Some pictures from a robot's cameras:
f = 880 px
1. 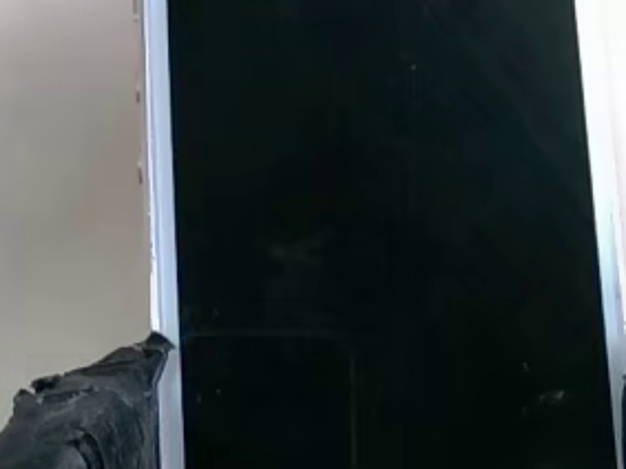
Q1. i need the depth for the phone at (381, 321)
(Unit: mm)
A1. 100 millimetres

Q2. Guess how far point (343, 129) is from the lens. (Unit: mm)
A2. 105 millimetres

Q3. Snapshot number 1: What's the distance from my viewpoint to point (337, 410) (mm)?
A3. 97 millimetres

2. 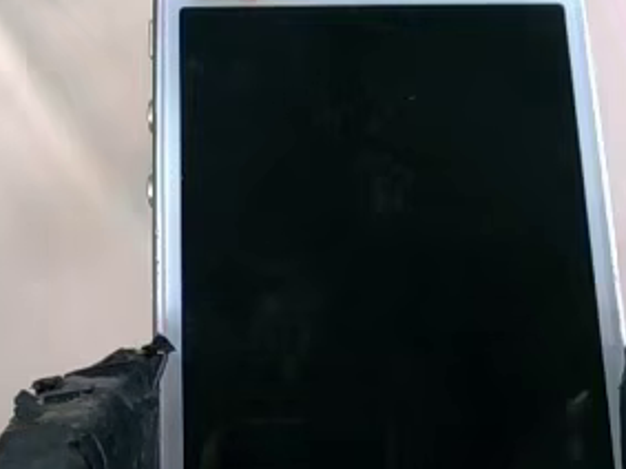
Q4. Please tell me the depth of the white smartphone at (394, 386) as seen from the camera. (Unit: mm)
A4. 98 millimetres

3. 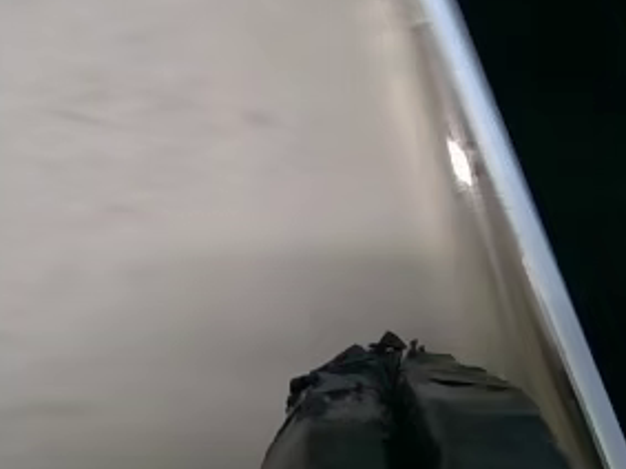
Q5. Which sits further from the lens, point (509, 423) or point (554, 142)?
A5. point (554, 142)

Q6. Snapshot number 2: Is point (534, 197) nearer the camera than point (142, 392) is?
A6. no

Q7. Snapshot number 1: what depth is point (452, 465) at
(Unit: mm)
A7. 96 millimetres

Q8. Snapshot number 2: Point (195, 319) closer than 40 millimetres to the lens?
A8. no

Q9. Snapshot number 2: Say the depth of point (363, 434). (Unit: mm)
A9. 96 millimetres

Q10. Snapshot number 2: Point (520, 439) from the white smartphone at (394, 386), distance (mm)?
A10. 15 millimetres

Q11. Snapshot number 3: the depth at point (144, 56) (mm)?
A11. 115 millimetres

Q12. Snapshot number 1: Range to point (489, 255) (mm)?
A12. 102 millimetres

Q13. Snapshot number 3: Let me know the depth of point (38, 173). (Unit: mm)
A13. 110 millimetres

